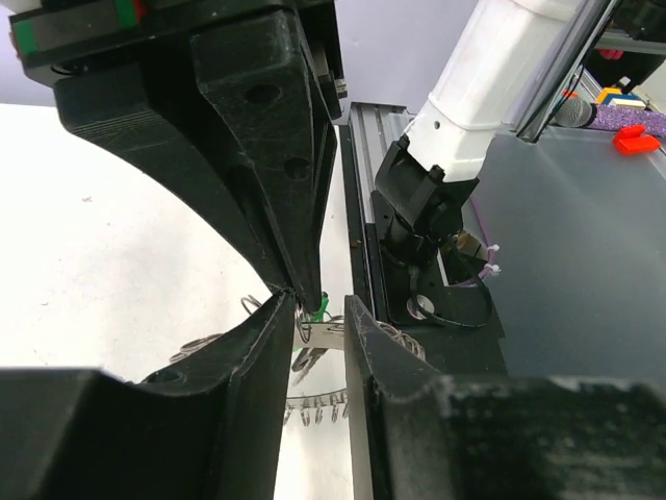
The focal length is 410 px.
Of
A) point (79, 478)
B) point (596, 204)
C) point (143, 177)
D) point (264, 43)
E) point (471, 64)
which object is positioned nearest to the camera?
point (79, 478)

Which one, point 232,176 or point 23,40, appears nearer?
point 23,40

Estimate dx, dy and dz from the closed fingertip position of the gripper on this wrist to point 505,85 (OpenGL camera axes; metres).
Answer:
(0.137, 0.145, -0.158)

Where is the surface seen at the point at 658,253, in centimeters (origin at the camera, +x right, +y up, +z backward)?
(44.7, 0.1, -55.2)

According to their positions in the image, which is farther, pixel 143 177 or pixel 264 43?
pixel 143 177

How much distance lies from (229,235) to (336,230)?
367mm

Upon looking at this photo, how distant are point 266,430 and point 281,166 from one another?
0.230 ft

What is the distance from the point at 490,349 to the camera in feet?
1.407

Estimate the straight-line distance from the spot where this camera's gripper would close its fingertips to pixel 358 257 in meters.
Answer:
0.343

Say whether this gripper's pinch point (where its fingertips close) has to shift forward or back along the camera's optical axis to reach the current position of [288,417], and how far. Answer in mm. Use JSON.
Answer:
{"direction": "forward", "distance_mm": 215}

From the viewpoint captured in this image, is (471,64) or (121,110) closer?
(121,110)

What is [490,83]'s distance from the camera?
11.86 inches

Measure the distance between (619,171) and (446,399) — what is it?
0.791 metres

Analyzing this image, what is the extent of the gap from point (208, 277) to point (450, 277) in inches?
10.89

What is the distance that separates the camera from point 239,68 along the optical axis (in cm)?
8.4

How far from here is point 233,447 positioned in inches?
2.52

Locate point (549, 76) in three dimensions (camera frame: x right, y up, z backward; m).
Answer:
(0.329, 0.267, -0.608)

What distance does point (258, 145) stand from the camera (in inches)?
4.28

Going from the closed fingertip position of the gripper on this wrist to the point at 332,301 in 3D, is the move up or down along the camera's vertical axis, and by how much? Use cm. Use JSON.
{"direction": "down", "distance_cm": 3.4}

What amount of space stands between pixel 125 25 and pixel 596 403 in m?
0.101

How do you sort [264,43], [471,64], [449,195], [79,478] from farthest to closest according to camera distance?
1. [449,195]
2. [471,64]
3. [264,43]
4. [79,478]

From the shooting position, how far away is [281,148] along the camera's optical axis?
11.1 cm

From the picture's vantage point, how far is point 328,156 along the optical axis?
17.4cm

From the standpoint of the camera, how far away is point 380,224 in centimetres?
50.4

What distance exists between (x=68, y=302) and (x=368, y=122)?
0.485 metres

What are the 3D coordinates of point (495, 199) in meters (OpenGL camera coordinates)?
(0.234, 0.078, -0.578)

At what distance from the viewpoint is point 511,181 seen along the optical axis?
0.607 metres
